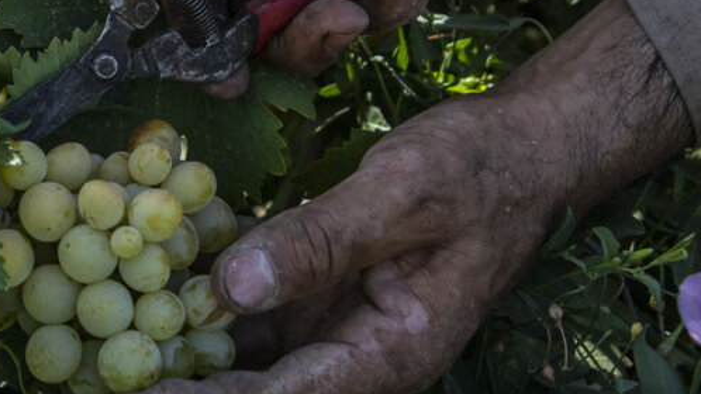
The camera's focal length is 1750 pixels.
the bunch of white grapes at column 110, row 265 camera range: 628 millimeters
